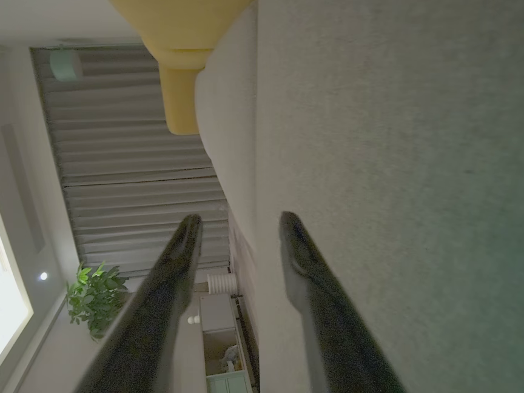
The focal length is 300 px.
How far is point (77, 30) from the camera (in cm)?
239.8
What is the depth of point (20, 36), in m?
2.531
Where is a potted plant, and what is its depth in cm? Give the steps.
Position in the image: (97, 290)
Edges: (77, 323), (111, 268)
Apparent span = sqrt((111 - 77)^2 + (323 - 268)^2) = 65 px
True span: about 70.2 cm
Depth = focal length * true span / apparent span = 300 * 70.2 / 65 = 324.0 cm
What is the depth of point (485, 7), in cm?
8.6
